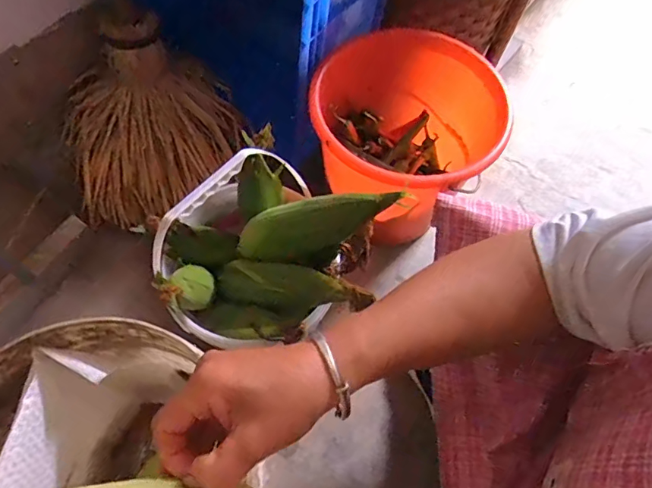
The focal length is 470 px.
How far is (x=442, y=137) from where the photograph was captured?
897mm

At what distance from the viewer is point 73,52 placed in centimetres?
84.4

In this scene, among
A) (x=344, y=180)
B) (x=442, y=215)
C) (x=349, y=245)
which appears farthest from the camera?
(x=344, y=180)

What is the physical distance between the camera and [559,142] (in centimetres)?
103.1

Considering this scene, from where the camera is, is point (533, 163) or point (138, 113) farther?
point (533, 163)

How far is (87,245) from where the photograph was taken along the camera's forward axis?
0.837 metres

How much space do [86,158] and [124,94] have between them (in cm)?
14.0

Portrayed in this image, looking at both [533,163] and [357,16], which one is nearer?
[357,16]

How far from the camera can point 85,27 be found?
82.7 centimetres

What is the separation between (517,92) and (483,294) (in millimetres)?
939

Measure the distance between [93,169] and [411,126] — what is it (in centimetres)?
59.8

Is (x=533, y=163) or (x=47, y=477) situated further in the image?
(x=533, y=163)

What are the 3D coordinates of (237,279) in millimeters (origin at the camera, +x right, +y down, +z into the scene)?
(-121, 48, 650)

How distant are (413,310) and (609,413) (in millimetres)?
146

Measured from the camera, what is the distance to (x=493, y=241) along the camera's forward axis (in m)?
0.360

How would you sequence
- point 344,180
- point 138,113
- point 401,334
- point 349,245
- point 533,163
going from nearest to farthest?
point 401,334 < point 349,245 < point 344,180 < point 138,113 < point 533,163

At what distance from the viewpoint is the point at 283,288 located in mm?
594

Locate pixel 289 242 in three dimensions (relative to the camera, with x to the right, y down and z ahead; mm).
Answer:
(-48, -1, 627)

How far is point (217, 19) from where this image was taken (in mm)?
814

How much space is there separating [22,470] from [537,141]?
104.2 centimetres

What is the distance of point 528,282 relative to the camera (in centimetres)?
33.9

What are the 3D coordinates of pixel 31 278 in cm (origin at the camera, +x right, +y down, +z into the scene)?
(-48.2, 5.7, 78.2)

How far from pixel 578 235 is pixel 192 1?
0.749 meters
